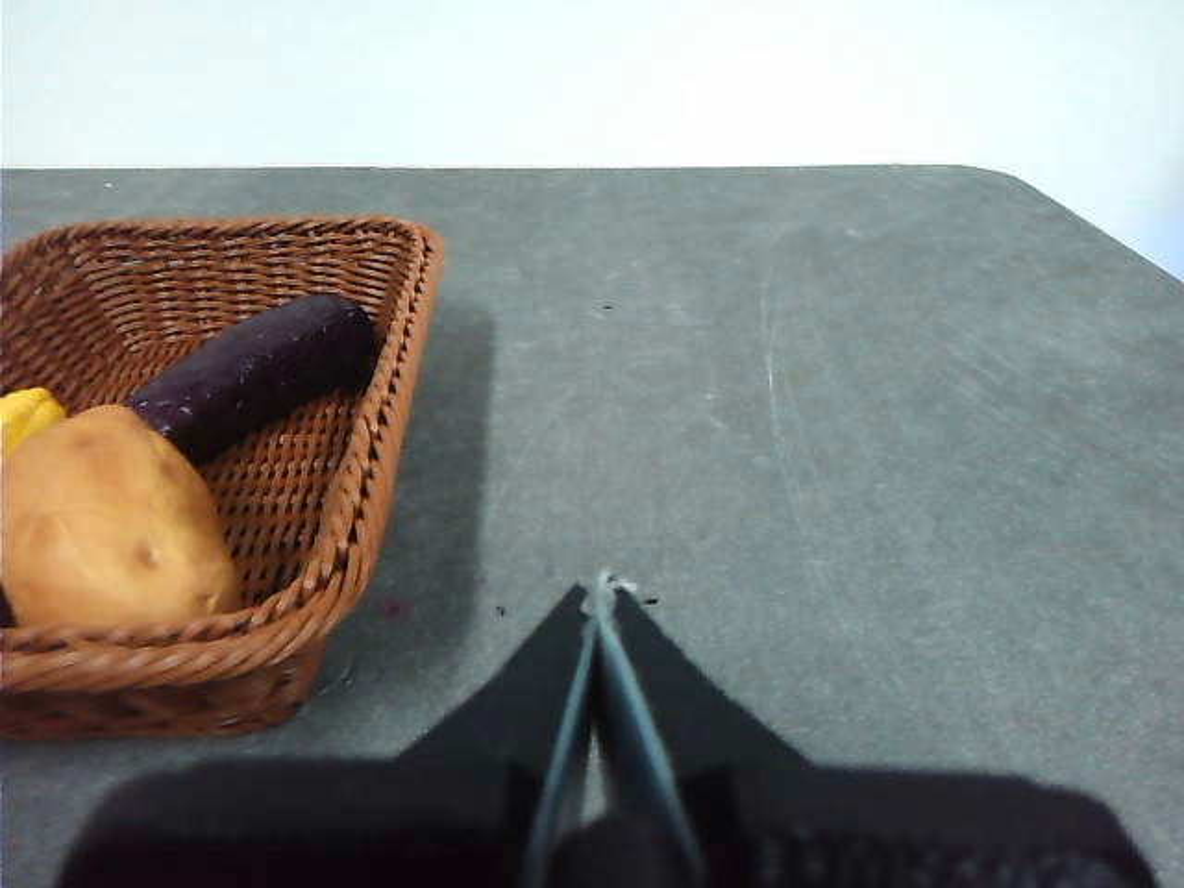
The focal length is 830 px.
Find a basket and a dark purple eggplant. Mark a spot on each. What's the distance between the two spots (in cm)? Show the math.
Basket: at (380, 435), depth ≈ 26.6 cm
Dark purple eggplant: at (261, 370), depth ≈ 33.2 cm
Difference in the image plane ≈ 7.0 cm
Depth difference = 33.2 − 26.6 = 6.6 cm
Distance = √(difference in the image plane² + depth difference²) = √(7.0² + 6.6²) = 9.6 cm
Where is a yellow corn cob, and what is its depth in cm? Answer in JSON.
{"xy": [23, 419], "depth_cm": 29.1}
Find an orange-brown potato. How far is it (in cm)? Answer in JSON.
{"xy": [102, 524], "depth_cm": 22.5}
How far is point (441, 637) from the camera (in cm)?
28.0
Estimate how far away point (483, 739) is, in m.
0.082
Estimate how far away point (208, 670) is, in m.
0.190
